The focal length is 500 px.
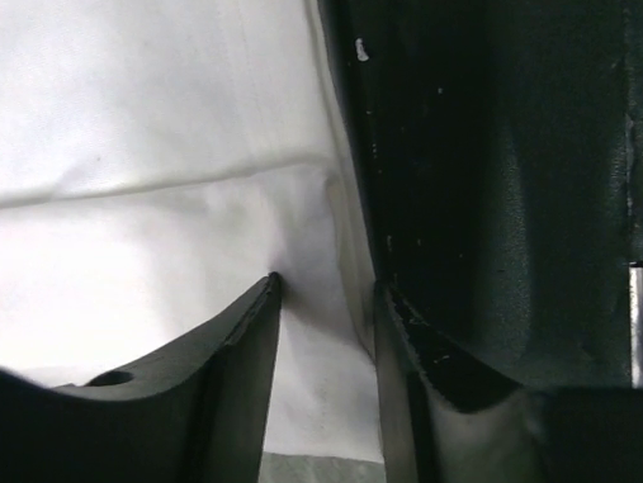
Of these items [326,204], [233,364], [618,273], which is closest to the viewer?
[233,364]

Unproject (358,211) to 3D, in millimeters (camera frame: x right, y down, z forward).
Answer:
(10, -9, 140)

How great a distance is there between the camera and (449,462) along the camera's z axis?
0.175 ft

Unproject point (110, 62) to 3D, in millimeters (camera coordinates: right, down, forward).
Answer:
(-62, -53, 148)

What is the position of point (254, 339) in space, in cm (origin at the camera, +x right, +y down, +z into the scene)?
(-1.5, 2.1, 11.0)

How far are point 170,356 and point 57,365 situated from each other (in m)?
0.130

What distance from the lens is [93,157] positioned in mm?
161

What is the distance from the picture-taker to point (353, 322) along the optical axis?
0.151 metres

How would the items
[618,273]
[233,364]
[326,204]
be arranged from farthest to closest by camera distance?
1. [326,204]
2. [618,273]
3. [233,364]

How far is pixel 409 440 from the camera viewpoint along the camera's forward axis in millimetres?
69

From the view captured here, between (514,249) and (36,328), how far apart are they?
0.173m

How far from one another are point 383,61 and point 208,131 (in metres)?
0.055

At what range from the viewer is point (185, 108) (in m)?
0.145

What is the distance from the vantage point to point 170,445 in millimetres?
62

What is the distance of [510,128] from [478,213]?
23 millimetres

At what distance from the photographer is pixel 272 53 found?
0.132 meters

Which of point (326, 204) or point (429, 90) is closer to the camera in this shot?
point (429, 90)

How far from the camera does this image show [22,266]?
0.184 meters

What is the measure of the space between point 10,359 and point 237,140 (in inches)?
5.37

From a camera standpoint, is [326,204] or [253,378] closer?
[253,378]

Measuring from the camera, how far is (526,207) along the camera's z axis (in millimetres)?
122

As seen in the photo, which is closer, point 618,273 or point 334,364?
point 618,273
